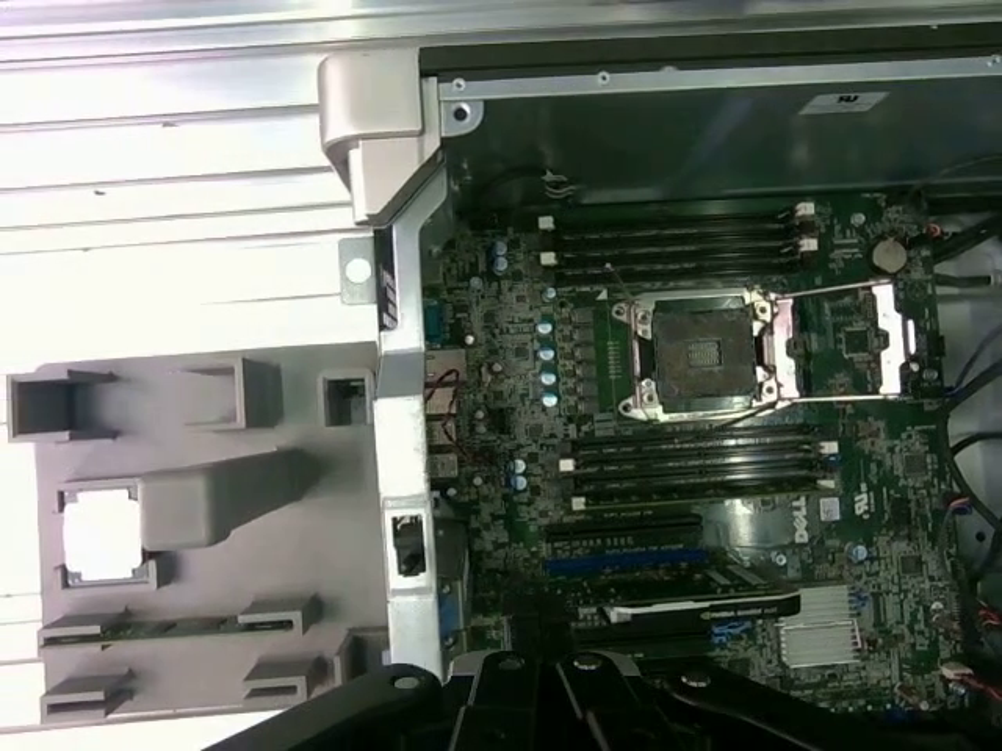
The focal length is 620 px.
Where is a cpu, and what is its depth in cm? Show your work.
Position in the image: (102, 534)
Endpoints: (97, 487), (106, 582)
Span in pixels = √((106 - 97)² + (582 - 487)²) = 95 px
Real span ≈ 5.4 cm
Depth = focal length × real span / span in pixels = 620 × 5.4 / 95 = 35.2 cm
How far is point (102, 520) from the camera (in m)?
0.35
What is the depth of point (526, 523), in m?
0.35
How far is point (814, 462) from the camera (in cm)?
35.1
